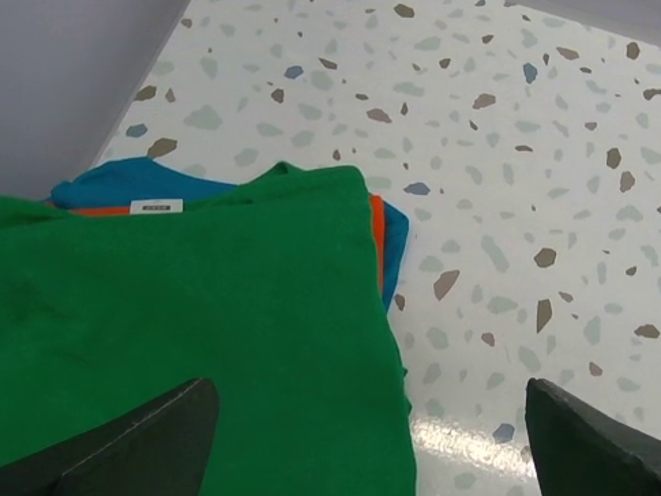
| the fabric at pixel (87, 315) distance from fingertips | 7.9 in |
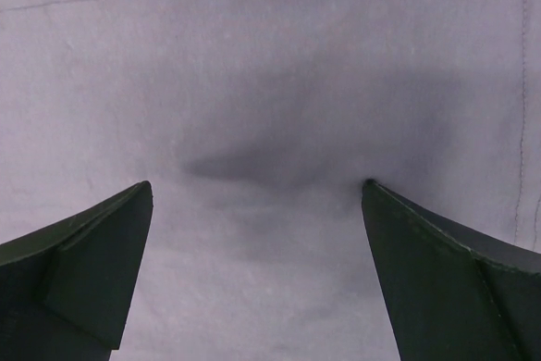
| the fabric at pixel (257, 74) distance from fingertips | 1.8 in |
